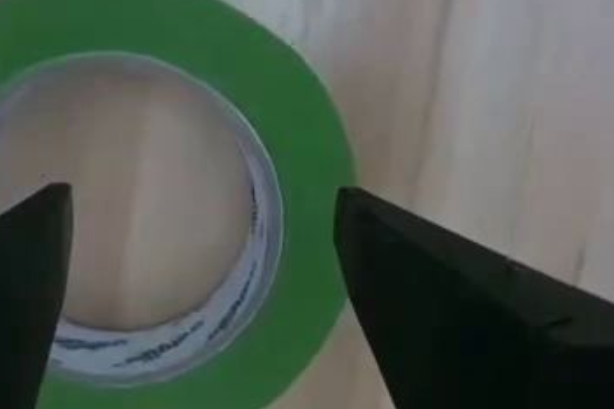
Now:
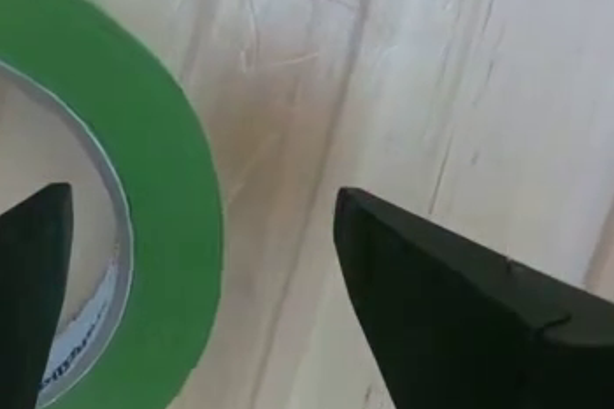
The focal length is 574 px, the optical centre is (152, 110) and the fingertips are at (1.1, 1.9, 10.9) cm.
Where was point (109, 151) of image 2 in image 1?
[254, 124]
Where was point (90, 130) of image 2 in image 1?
[236, 108]
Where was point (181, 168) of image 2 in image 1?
[317, 134]
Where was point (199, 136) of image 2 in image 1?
[328, 104]
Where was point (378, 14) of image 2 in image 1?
out of view
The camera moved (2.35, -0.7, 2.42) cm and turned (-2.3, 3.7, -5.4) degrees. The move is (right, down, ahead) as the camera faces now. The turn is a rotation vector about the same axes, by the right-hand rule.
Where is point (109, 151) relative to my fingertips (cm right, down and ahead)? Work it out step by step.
Match in image 1: (254, 124)
Lens distortion: small
With the camera's turn undone = (254, 124) rotated by (2.3, -3.7, 5.4) degrees = (215, 109)
Parallax in x = 215 − 109 = 106 px
Pixels from centre = 215 − 152 = 63 px
Depth = (focal length × move right − pixels from centre × move ahead) / parallax = (574 × 2.35 − 63 × 2.42) / 106 = (1348.9 − 152.46) / 106 = 1196.44 / 106 = 11.3 cm
Right of the camera = (x − centre x) × depth / focal length = (109 − 152) × 11.3 / 574 = -0.8 cm
Down from the camera = (y − centre y) × depth / focal length = (151 − 110) × 11.3 / 574 = 0.8 cm
From the fingertips = (right, down, depth) − fingertips = (-0.8, 0.8, 11.3) − (1.1, 1.9, 10.9) = (-1.9, -1.1, 0.4) cm
Between the fingers? maybe
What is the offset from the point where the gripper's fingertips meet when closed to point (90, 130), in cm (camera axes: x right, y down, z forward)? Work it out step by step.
Match in image 1: (236, 108)
Lens distortion: small
With the camera's turn undone = (236, 108) rotated by (2.3, -3.7, 5.4) degrees = (199, 91)
Parallax in x = 199 − 90 = 109 px
Pixels from centre = 199 − 152 = 47 px
Depth = (focal length × move right − pixels from centre × move ahead) / parallax = (574 × 2.35 − 47 × 2.42) / 109 = (1348.9 − 113.74) / 109 = 1235.16 / 109 = 11.3 cm
Right of the camera = (x − centre x) × depth / focal length = (90 − 152) × 11.3 / 574 = -1.2 cm
Down from the camera = (y − centre y) × depth / focal length = (130 − 110) × 11.3 / 574 = 0.4 cm
From the fingertips = (right, down, depth) − fingertips = (-1.2, 0.4, 11.3) − (1.1, 1.9, 10.9) = (-2.3, -1.5, 0.4) cm
Between the fingers? maybe
